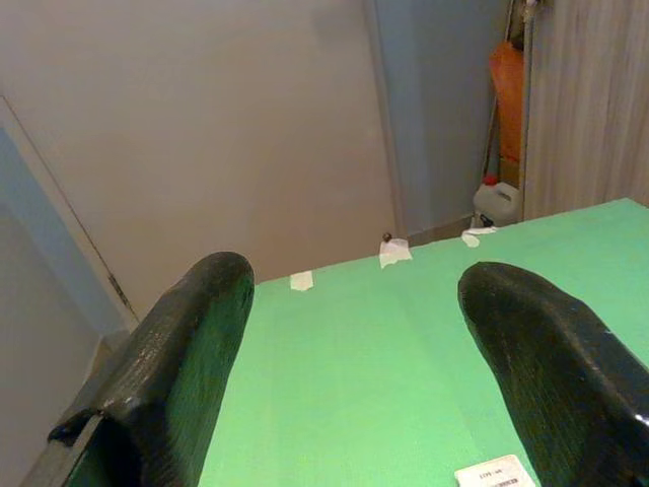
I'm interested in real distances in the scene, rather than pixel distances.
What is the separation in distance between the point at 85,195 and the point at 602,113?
3.718 ft

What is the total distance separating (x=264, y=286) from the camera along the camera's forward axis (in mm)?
597

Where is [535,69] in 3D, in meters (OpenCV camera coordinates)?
(0.425, -0.370, 0.825)

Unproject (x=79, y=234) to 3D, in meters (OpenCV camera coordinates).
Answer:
(-0.645, -0.038, 1.045)

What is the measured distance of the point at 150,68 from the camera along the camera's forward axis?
35.87 inches

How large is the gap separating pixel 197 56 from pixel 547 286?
1013mm

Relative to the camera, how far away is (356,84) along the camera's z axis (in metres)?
1.03

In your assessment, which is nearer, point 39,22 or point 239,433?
point 239,433

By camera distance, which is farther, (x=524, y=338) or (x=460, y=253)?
(x=460, y=253)

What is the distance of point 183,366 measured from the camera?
0.06 m

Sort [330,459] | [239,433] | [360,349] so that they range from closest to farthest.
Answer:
[330,459]
[239,433]
[360,349]

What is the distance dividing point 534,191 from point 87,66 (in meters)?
1.05

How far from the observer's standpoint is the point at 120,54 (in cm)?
88.7

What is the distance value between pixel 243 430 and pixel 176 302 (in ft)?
1.19

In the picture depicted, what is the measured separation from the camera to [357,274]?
1.868 ft

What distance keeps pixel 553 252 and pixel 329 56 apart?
728mm

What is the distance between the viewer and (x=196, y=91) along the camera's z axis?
952mm

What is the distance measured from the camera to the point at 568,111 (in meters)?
0.78

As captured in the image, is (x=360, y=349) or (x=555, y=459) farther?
(x=360, y=349)

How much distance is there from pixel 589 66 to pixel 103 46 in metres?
0.97

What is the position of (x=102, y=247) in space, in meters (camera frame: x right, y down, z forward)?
(-0.600, -0.006, 1.075)

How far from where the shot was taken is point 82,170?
97.9cm

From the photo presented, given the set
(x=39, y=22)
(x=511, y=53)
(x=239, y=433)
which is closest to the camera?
(x=239, y=433)
